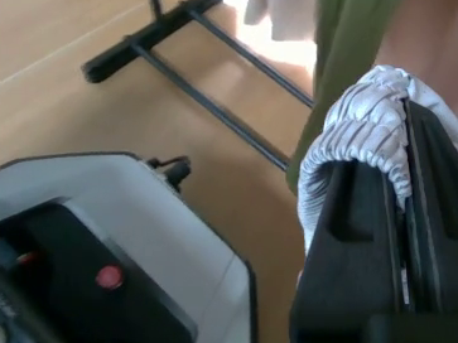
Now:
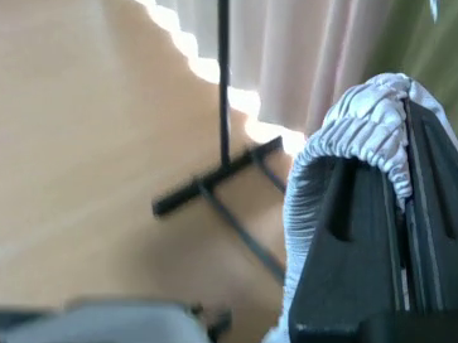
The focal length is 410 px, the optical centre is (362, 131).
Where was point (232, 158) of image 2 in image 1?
[167, 15]
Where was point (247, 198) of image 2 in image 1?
[192, 56]
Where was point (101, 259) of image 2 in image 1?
[37, 130]
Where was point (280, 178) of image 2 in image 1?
[226, 32]
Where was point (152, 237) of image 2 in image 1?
[90, 104]
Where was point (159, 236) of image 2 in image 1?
[99, 102]
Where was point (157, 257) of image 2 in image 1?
[100, 124]
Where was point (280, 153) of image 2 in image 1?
[221, 5]
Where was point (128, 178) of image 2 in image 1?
[47, 43]
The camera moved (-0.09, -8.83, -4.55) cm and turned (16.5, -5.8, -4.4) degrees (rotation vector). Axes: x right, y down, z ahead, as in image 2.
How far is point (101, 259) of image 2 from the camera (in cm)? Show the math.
In image 1: (37, 130)
Lens distortion: too large to triangulate
Depth ≈ 86.1 cm
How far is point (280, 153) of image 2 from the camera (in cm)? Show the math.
In image 1: (221, 5)
Lens distortion: small
Without the rotation = (221, 5) rotated by (-16.5, 5.8, 4.4) degrees = (276, 120)
Disparity in y = 120 − 153 = -33 px
Pixels from centre = 120 − 131 = -11 px
Depth = (focal length × move down − pixels from centre × move ahead) ÷ disparity = (410 × (-8.83) − (-11) × (-4.55)) ÷ (-33) = (-3620.3 − 50.05) ÷ (-33) = -3670.35 ÷ (-33) = 111.2 cm
